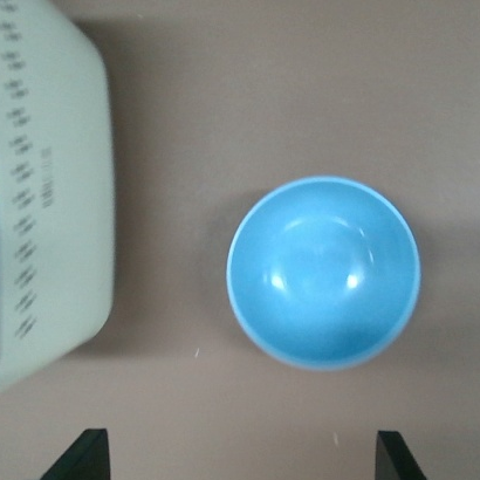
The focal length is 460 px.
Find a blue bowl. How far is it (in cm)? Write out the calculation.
Position in the image: (322, 274)
Edges: (227, 273), (419, 273)
Apparent size = 419 - 227 = 192 px
True size ~ 13.6 cm
Distance from the camera = focal length * true size / apparent size = 460 * 13.6 / 192 = 32.6 cm
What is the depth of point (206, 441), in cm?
39.4
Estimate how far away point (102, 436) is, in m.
0.148
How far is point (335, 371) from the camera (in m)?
0.384
